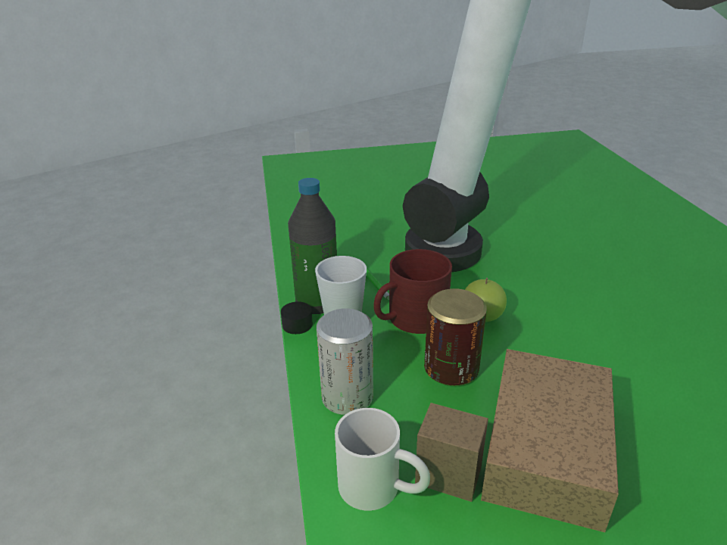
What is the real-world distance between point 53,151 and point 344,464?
316.8 cm

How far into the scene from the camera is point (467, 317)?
0.703m

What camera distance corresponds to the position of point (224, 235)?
8.272 feet

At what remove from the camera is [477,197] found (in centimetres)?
96.8

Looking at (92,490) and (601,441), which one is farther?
(92,490)

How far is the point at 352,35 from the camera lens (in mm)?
3904

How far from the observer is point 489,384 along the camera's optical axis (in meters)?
0.761

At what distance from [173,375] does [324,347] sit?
4.132ft

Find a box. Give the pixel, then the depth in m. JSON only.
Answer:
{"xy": [452, 450], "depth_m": 0.582}

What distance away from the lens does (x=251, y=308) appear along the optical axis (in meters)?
2.066

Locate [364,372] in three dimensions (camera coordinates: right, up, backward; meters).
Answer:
(0.001, -0.120, -0.688)

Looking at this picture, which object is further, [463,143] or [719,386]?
[463,143]

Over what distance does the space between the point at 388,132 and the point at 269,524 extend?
2.730 m

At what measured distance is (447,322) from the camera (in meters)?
0.702

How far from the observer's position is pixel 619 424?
700mm

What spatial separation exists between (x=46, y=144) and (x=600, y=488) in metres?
3.323

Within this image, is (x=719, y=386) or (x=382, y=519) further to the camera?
(x=719, y=386)

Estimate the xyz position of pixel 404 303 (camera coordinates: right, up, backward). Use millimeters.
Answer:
(59, -44, -830)
